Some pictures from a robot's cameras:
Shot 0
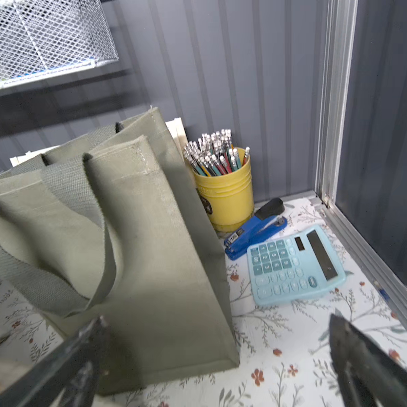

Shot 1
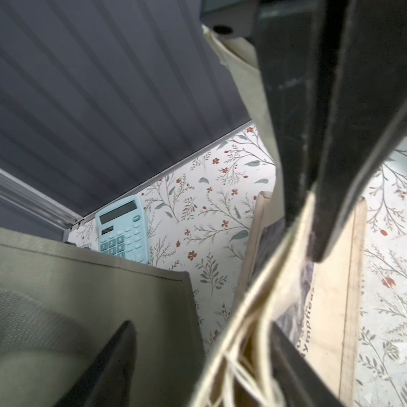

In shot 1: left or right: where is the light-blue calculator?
left

